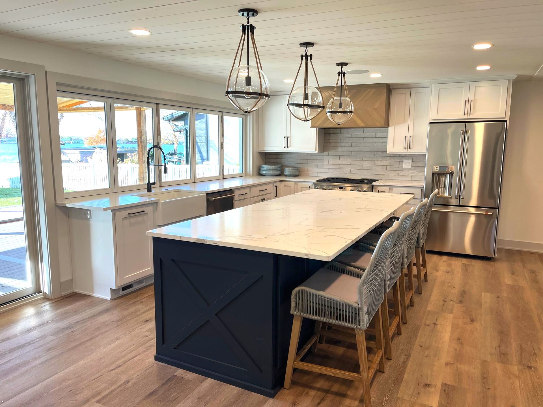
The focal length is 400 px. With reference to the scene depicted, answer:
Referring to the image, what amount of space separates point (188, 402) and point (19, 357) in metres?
1.27

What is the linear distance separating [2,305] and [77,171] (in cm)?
130

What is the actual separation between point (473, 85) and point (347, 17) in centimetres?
295

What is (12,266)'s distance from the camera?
3.43 m

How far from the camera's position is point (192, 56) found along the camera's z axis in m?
3.77

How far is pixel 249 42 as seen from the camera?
3.19m

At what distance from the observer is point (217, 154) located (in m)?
5.78

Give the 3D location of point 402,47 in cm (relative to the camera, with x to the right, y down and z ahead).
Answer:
(108, -129, 329)

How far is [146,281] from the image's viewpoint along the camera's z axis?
394 centimetres

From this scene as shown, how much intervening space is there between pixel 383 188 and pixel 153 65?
128 inches

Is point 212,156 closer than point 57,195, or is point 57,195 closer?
point 57,195

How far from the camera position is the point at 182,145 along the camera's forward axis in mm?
5070

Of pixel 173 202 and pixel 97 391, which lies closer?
pixel 97 391

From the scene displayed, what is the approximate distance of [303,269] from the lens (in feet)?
8.43

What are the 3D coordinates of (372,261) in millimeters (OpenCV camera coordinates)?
(494, 282, 1946)

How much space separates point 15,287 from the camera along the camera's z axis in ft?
11.3

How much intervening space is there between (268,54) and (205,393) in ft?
9.33

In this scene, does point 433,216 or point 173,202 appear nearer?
point 173,202

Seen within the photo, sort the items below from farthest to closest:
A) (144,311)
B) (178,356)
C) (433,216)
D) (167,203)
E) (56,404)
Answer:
(433,216) → (167,203) → (144,311) → (178,356) → (56,404)

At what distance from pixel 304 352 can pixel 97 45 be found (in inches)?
117

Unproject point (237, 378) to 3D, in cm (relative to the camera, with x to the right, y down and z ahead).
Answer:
(-20, 103, 233)

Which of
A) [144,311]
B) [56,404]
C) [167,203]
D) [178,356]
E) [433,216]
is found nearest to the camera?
[56,404]

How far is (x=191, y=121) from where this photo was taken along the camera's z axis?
203 inches
